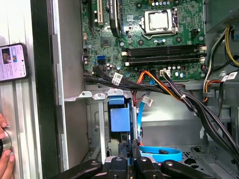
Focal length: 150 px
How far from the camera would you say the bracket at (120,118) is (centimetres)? Estimated at 17 centimetres.
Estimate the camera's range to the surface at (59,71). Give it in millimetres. Its depth is about 158 millimetres.
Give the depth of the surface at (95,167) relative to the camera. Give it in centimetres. Around 10 centimetres.
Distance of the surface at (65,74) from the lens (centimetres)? The surface at (65,74) sits about 22 centimetres away.
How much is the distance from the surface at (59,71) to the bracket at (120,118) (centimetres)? About 8 centimetres.
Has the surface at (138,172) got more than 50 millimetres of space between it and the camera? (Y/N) Y
